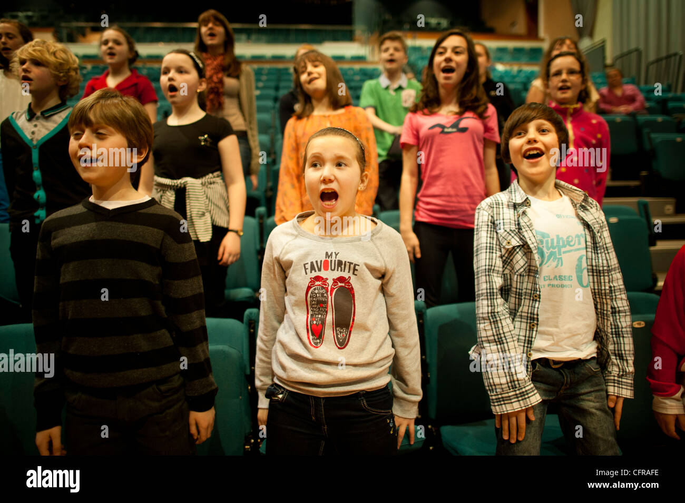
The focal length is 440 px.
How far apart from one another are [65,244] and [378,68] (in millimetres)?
9189

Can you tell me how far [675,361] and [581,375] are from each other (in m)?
0.32

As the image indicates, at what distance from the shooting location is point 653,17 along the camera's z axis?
24.9 ft

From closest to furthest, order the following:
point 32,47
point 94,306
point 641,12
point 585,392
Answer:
point 94,306, point 585,392, point 32,47, point 641,12

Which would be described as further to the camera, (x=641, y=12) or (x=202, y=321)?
(x=641, y=12)

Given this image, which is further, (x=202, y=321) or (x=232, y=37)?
(x=232, y=37)

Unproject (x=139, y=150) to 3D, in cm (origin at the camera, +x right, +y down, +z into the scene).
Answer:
(-53, -26, 114)

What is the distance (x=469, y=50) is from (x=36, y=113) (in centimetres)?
169

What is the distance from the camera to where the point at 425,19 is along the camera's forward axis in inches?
515

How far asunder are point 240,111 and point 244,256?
80cm

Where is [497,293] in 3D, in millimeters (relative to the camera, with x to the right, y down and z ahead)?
(438, 117, 1232)

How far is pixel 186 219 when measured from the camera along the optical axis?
1580mm

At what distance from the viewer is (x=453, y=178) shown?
176cm

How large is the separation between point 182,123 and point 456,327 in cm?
126

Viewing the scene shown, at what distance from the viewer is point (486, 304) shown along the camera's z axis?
123 centimetres

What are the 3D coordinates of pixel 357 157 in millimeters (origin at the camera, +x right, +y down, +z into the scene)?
(39, -247, 1145)

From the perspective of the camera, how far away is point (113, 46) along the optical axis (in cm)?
203

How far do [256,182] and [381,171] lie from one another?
2.45ft

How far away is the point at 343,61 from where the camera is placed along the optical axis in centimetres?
990

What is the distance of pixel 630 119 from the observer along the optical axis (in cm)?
427

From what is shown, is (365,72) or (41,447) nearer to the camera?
(41,447)

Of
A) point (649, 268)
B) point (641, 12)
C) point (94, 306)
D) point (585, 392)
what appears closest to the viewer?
point (94, 306)

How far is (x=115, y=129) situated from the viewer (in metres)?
1.09
